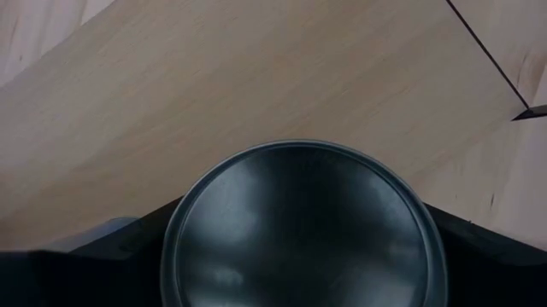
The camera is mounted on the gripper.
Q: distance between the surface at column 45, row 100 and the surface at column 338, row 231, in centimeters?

19.9 cm

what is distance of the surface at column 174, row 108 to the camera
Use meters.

0.167 m

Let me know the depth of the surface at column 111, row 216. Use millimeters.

171 mm

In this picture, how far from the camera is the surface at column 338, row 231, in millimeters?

75 mm

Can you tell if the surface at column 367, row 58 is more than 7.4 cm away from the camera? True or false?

true

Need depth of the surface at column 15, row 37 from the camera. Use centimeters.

21.9 cm

